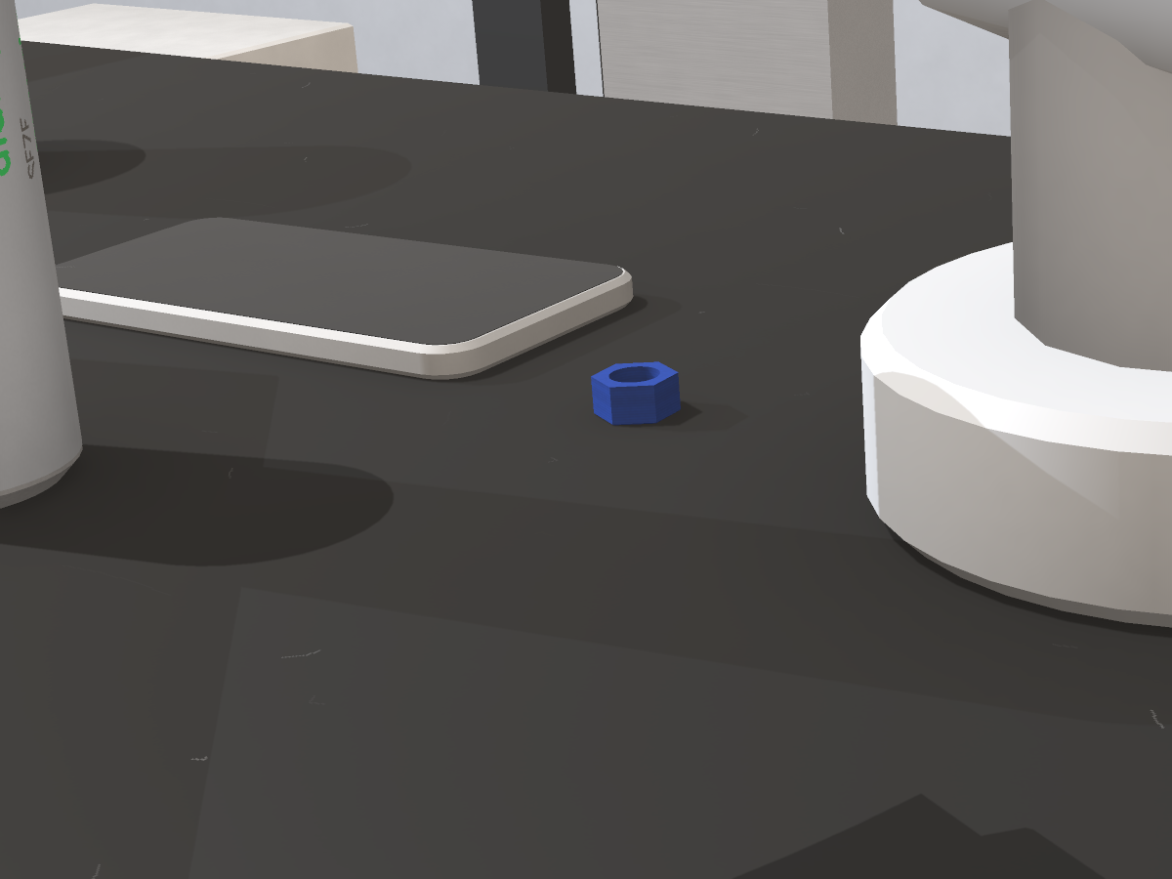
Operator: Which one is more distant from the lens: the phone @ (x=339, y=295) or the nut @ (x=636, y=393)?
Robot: The phone.
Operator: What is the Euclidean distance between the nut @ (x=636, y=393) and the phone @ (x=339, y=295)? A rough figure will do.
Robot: Around 11 cm.
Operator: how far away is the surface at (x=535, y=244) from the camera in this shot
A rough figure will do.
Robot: Around 66 cm.
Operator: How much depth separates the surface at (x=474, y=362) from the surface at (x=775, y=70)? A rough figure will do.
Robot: Around 111 cm.
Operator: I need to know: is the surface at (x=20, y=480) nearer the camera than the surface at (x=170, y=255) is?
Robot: Yes.
